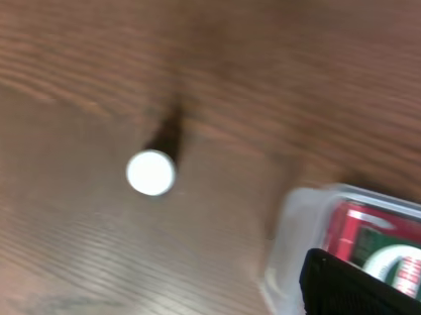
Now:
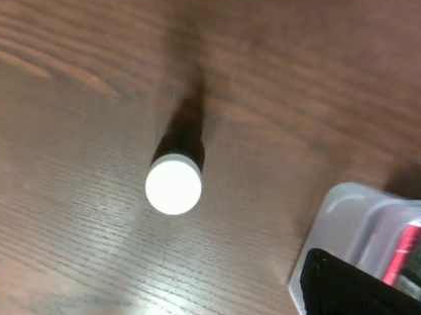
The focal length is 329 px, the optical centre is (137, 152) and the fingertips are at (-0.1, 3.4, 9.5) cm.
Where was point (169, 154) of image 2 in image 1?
[147, 151]
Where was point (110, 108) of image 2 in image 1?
[104, 128]
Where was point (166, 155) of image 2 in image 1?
[145, 152]
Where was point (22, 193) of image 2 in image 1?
[26, 202]
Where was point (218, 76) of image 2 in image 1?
[193, 101]
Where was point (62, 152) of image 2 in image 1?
[62, 166]
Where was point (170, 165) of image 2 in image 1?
[148, 157]
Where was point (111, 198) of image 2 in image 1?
[103, 205]
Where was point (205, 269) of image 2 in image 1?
[186, 269]
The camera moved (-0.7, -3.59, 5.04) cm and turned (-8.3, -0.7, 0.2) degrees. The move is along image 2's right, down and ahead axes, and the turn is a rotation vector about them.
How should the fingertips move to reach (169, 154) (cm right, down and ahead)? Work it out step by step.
In image 1: (147, 151)
Lens distortion: small
With the camera's turn undone = (147, 151) rotated by (8.3, 0.7, -0.2) degrees = (151, 103)
Disparity in y = 103 - 154 = -51 px
Pixels from centre = 103 - 152 = -49 px
Depth = (focal length * move down - pixels from centre * move ahead) / disparity = (329 * (-3.59) - (-49) * 5.04) / (-51) = (-1181.11 - (-246.96)) / (-51) = -934.15 / (-51) = 18.3 cm
Right of the camera = (x - centre x) * depth / focal length = (169 - 137) * 18.3 / 329 = 1.8 cm
Down from the camera = (y - centre y) * depth / focal length = (154 - 152) * 18.3 / 329 = 0.1 cm
From the fingertips = (right, down, depth) - fingertips = (1.8, 0.1, 18.3) - (-0.1, 3.4, 9.5) = (1.9, -3.3, 8.8) cm
Between the fingers? no
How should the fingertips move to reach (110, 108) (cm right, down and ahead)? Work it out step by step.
In image 1: (104, 128)
Lens distortion: small
With the camera's turn undone = (104, 128) rotated by (8.3, 0.7, -0.2) degrees = (107, 79)
Disparity in y = 79 - 108 = -29 px
Pixels from centre = 79 - 152 = -73 px
Depth = (focal length * move down - pixels from centre * move ahead) / disparity = (329 * (-3.59) - (-73) * 5.04) / (-29) = (-1181.11 - (-367.92)) / (-29) = -813.19 / (-29) = 28.0 cm
Right of the camera = (x - centre x) * depth / focal length = (110 - 137) * 28.0 / 329 = -2.3 cm
Down from the camera = (y - centre y) * depth / focal length = (108 - 152) * 28.0 / 329 = -3.7 cm
From the fingertips = (right, down, depth) - fingertips = (-2.3, -3.7, 28.0) - (-0.1, 3.4, 9.5) = (-2.2, -7.1, 18.5) cm
Between the fingers? no
